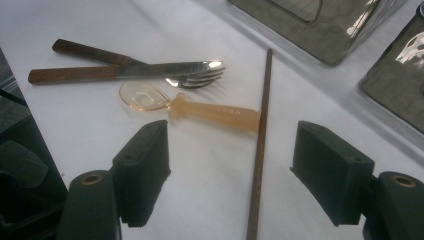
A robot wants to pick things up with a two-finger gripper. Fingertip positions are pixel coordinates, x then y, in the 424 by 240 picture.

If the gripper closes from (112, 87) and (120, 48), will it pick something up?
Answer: Yes

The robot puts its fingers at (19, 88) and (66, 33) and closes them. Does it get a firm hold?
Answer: No

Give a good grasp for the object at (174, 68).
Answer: [[118, 89], [128, 48]]

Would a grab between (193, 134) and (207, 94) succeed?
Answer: Yes

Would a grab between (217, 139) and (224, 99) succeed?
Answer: Yes

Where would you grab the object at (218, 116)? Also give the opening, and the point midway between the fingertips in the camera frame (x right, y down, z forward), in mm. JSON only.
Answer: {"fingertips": [[202, 133], [213, 97]], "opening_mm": 36, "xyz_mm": [-3, -4, 193]}

